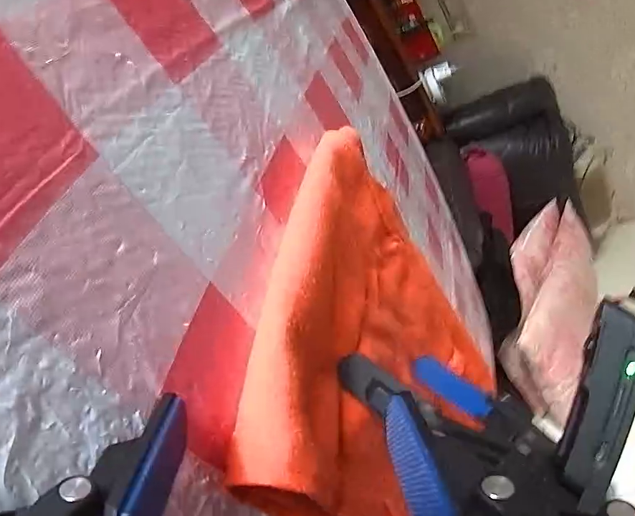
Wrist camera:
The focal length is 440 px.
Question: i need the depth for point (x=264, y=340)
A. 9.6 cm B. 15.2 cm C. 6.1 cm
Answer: B. 15.2 cm

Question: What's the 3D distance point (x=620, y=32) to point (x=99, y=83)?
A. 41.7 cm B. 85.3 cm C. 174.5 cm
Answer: C. 174.5 cm

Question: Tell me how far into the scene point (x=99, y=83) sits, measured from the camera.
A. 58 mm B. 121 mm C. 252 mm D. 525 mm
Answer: B. 121 mm

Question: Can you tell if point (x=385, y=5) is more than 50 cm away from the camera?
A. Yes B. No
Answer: A. Yes

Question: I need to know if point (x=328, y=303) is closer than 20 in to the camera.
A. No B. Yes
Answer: B. Yes

